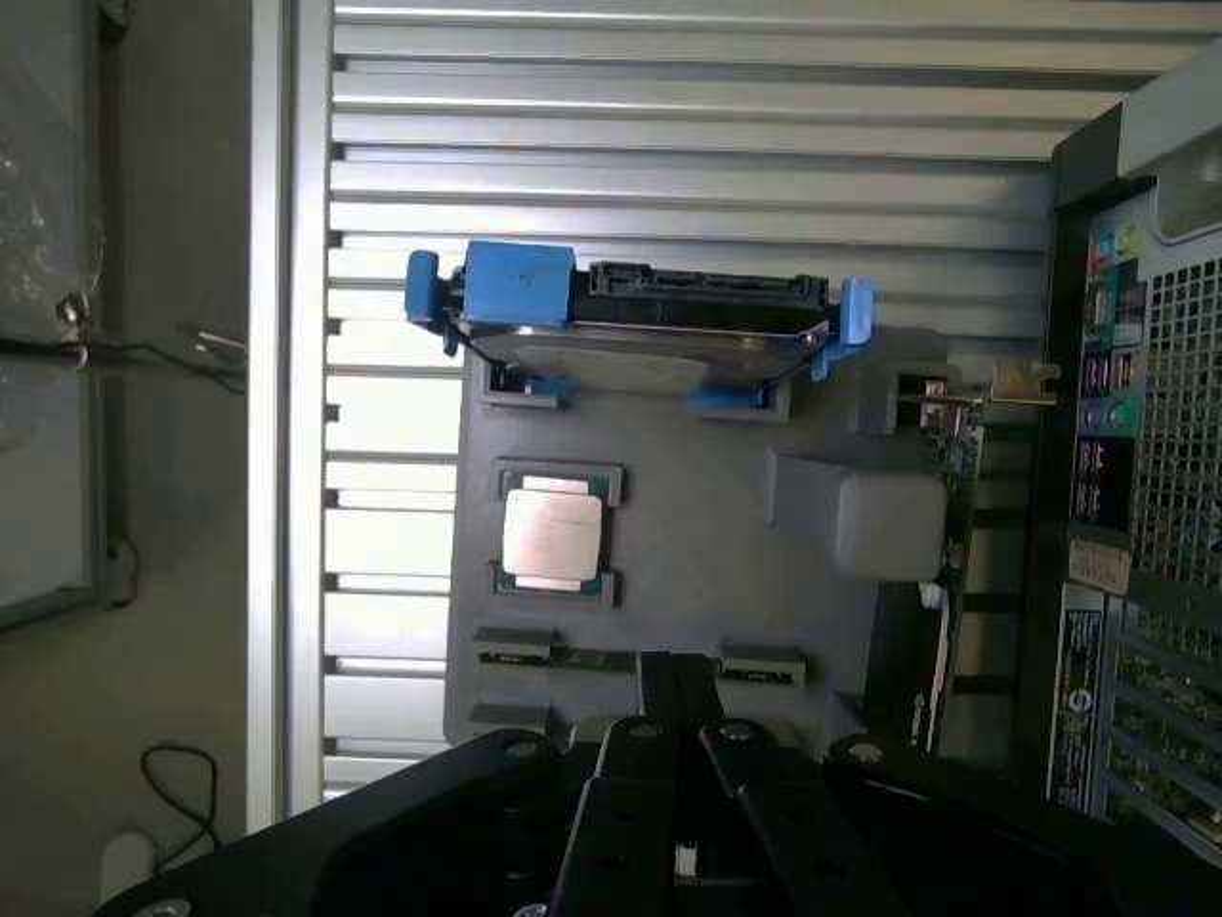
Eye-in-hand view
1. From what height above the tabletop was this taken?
35.0 cm
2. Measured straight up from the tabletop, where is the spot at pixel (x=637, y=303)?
15.9 cm
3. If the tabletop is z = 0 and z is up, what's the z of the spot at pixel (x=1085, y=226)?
2.3 cm
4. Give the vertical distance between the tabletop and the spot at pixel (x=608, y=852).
27.5 cm
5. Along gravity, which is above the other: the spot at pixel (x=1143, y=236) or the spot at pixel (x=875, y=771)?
the spot at pixel (x=875, y=771)
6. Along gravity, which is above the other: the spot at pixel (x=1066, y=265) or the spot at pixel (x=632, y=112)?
the spot at pixel (x=1066, y=265)
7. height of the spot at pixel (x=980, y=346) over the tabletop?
0.0 cm
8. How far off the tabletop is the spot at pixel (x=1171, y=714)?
6.3 cm
